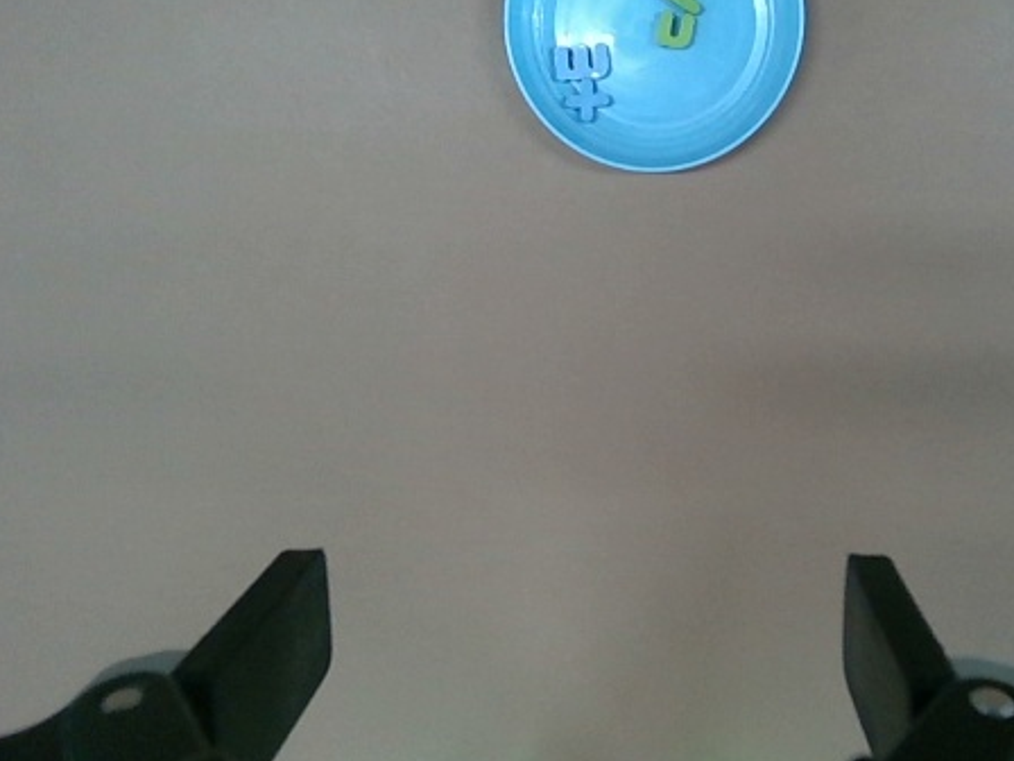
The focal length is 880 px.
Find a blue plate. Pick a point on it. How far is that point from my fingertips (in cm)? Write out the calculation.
Where the fingertips would meet: at (585, 604), depth: about 16.4 cm
Blue plate: at (657, 1), depth: about 59.9 cm
Forward = object depth - fingertip depth = 59.9 - 16.4 = 43.5 cm
Right of the fingertips: about 2.2 cm
Down from the fingertips: about -24.8 cm
Total distance = sqrt(forward^2 + right^2 + down^2) = sqrt(43.5^2 + 2.2^2 + (-24.8)^2) = 50.1 cm
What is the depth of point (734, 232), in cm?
62.8
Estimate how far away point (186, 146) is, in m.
0.632
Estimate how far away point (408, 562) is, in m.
0.679
